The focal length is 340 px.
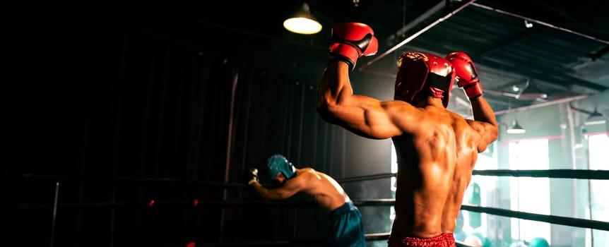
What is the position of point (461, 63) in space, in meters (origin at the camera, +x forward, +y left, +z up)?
(1.75, -0.80, 0.31)

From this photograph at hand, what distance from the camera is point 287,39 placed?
5.32 metres

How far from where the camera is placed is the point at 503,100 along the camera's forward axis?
995 cm

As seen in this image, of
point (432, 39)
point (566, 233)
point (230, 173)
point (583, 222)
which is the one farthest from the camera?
point (566, 233)

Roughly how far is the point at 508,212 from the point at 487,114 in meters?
0.79

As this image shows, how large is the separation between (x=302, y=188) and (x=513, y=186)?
9.91 metres

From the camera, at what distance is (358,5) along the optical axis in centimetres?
488

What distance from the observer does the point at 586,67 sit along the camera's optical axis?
726 centimetres

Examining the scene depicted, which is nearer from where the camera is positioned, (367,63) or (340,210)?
(340,210)

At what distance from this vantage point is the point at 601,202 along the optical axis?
24.9 ft

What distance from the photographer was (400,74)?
1461 millimetres

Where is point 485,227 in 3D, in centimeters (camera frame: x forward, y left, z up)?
(1080, -568, -328)

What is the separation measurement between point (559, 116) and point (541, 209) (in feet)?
8.77

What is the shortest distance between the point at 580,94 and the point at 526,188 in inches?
128

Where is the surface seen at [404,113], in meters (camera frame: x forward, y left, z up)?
(1.27, -0.37, 0.04)

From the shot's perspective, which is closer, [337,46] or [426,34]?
[337,46]

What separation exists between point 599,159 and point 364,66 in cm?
608

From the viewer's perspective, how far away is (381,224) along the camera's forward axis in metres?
6.25

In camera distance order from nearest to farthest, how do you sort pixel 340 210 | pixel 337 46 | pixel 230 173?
pixel 337 46 < pixel 340 210 < pixel 230 173

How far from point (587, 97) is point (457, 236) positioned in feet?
14.3

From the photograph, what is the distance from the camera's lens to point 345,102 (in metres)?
1.15

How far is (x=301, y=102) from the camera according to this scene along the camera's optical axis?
587 centimetres

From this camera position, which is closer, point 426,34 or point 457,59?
point 457,59
